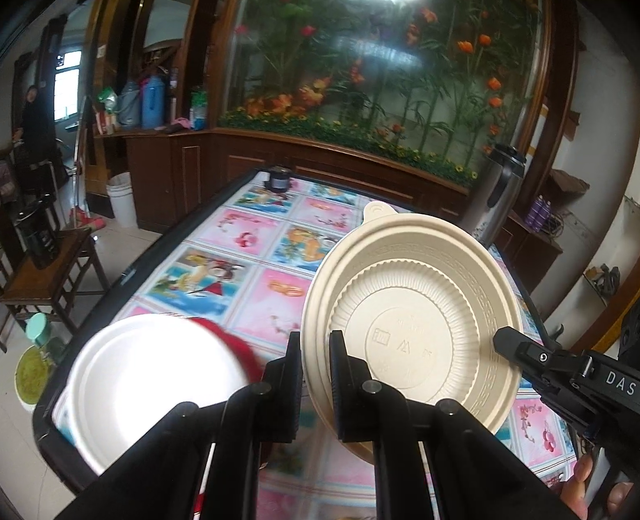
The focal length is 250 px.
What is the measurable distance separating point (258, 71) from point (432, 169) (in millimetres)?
1105

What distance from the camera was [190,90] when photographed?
1049mm

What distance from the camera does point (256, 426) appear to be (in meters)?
0.06

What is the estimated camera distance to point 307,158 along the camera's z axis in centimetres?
127.7

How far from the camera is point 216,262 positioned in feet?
1.23

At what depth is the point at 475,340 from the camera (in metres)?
0.14

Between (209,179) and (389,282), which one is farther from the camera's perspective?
(209,179)

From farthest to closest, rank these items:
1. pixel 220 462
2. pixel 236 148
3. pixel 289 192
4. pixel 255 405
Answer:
1. pixel 236 148
2. pixel 289 192
3. pixel 255 405
4. pixel 220 462

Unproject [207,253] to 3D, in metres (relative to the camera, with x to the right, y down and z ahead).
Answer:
(-0.184, -0.012, 0.386)

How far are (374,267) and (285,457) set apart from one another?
0.19m

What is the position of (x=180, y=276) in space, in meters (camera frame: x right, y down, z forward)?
(-0.208, 0.022, 0.336)

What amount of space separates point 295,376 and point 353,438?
0.03m

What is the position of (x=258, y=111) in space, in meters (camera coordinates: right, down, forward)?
(-0.335, -0.825, 1.201)

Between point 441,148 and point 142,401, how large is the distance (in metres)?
1.55

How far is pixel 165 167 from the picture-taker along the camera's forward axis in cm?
122.4

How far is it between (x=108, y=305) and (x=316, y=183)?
596 mm

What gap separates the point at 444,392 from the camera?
13.9cm

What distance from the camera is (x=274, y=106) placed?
116.6cm

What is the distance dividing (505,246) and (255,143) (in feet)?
5.26

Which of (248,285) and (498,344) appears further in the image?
(248,285)

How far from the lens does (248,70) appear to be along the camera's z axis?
1.07m

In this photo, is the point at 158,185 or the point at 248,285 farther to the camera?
the point at 158,185

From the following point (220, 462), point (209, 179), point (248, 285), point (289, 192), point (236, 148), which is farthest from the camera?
point (209, 179)
